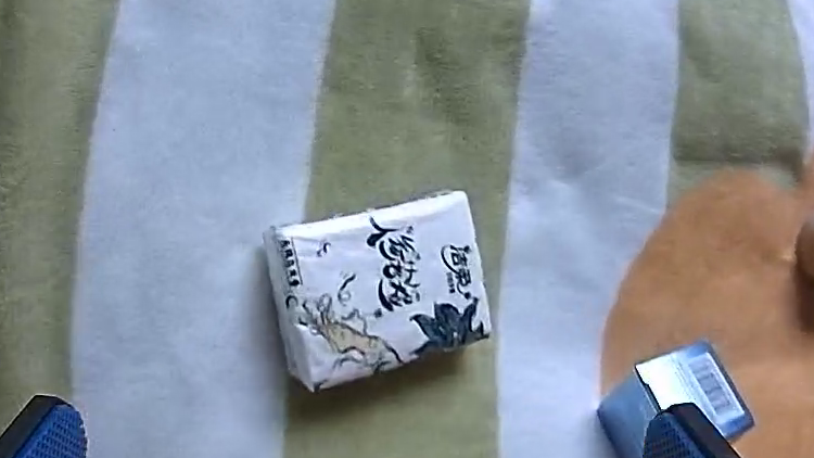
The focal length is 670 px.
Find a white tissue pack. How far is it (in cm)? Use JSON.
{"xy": [377, 287], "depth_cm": 19.9}
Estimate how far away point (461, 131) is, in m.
0.22
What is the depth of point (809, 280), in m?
0.24
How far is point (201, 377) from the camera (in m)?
0.20
